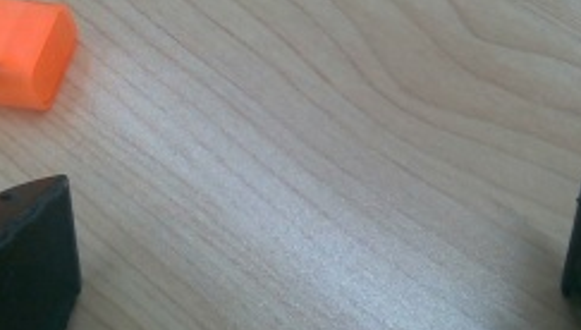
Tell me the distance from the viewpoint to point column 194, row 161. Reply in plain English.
Close to 10.9 centimeters.
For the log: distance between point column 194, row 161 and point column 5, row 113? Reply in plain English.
They're about 4.5 centimeters apart.
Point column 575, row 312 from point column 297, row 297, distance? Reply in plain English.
My estimate is 5.1 centimeters.
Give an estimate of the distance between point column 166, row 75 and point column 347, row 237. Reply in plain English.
Around 5.6 centimeters.
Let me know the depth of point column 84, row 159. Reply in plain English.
10.9 centimeters or so.
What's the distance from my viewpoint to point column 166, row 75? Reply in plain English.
Its depth is about 11.9 centimeters.
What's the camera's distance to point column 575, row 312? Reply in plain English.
It's 9.7 centimeters away.
